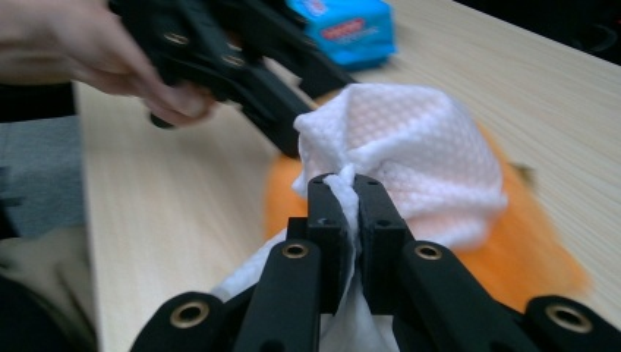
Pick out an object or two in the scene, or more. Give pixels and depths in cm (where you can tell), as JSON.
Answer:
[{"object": "orange toy", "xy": [541, 257]}, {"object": "wipe", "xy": [409, 147], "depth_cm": 11.4}]

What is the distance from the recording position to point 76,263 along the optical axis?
282 mm

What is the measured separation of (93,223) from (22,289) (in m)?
0.11

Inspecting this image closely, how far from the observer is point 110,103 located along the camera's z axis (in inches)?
12.69

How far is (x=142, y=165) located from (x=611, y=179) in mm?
385

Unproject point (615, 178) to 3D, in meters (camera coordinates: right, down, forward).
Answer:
(0.251, 0.002, 0.261)

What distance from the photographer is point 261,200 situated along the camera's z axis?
238 millimetres

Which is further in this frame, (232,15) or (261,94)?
(232,15)

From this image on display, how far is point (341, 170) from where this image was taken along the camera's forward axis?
111 millimetres

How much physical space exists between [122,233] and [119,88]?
3.82 inches

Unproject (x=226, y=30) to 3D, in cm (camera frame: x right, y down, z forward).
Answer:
(-4.8, -8.3, 18.1)

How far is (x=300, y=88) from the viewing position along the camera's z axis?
176 millimetres

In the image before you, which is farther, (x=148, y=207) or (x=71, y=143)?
(x=71, y=143)

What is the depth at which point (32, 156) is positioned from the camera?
1.19 meters

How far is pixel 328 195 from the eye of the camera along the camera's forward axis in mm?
91

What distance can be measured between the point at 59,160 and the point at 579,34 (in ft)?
7.11

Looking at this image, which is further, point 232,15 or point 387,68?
point 387,68

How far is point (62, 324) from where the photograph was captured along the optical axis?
10.17 inches
